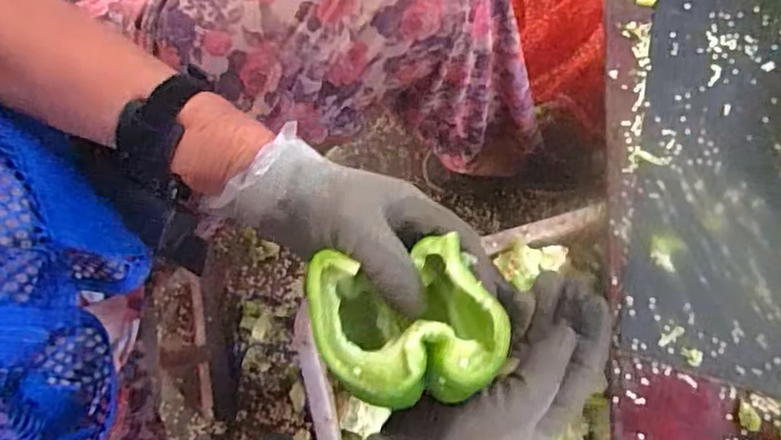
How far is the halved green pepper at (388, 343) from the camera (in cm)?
32.7
